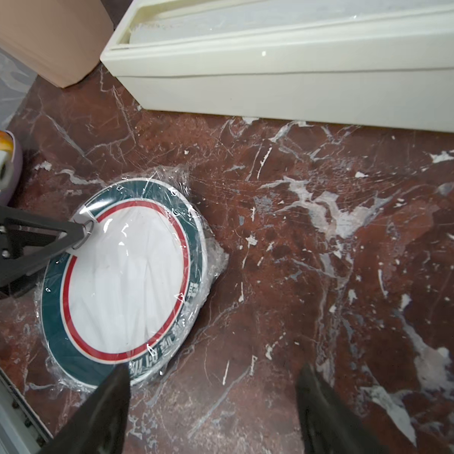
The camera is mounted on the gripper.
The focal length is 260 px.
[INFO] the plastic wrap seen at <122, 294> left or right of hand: Left
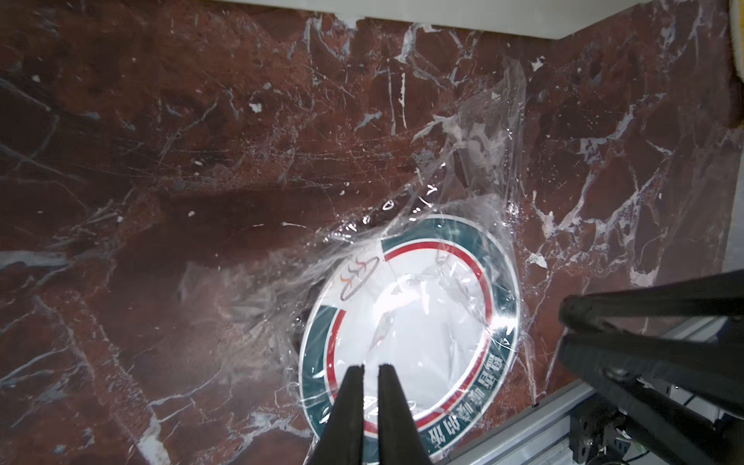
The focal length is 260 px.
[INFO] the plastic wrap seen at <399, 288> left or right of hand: Right
